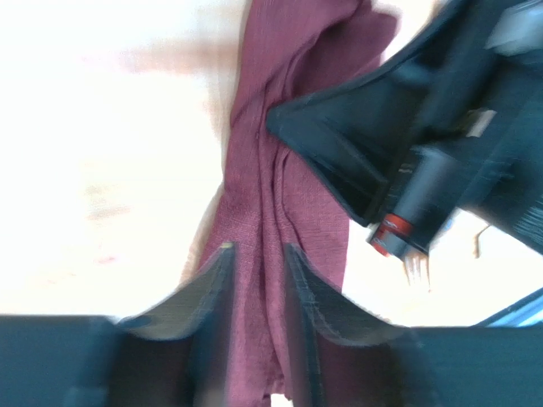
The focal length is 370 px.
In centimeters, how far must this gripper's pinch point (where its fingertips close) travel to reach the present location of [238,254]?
6.9

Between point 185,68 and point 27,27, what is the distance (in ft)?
0.218

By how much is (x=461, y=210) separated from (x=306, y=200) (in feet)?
0.397

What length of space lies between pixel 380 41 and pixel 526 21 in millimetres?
123

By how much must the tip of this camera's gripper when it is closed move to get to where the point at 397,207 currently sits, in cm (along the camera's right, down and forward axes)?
(5.0, -1.9, -1.5)

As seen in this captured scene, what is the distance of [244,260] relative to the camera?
0.712ft

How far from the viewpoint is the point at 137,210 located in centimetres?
18.3

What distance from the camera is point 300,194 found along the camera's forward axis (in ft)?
0.755

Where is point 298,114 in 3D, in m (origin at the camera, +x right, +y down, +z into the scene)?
(0.013, -0.042, 0.176)

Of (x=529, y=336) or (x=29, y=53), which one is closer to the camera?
(x=529, y=336)

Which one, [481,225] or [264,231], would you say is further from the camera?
[481,225]

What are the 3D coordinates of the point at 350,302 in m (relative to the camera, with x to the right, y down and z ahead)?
(0.020, 0.025, 0.091)

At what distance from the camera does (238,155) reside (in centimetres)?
20.2

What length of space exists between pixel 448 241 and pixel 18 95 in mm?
333

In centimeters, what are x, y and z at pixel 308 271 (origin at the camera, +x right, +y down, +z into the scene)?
(1.1, 2.1, 11.4)

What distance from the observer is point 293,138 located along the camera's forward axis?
18.5cm

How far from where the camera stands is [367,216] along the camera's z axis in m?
0.158

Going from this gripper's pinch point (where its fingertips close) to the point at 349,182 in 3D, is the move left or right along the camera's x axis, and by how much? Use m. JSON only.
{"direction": "right", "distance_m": 0.040}

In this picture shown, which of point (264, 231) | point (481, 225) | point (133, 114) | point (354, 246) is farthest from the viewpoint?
point (481, 225)

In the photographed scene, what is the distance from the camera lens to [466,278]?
36.6 centimetres

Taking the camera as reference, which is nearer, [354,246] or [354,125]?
[354,125]

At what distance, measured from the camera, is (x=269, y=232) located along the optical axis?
0.714 feet

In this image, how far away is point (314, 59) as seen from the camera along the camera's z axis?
201mm

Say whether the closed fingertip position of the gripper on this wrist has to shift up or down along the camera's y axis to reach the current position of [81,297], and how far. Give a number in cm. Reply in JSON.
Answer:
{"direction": "down", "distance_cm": 2.6}

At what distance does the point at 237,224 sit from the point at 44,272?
99 mm

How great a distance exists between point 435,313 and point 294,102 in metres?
0.273

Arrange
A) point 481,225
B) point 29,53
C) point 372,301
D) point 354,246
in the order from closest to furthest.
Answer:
point 29,53 → point 354,246 → point 372,301 → point 481,225
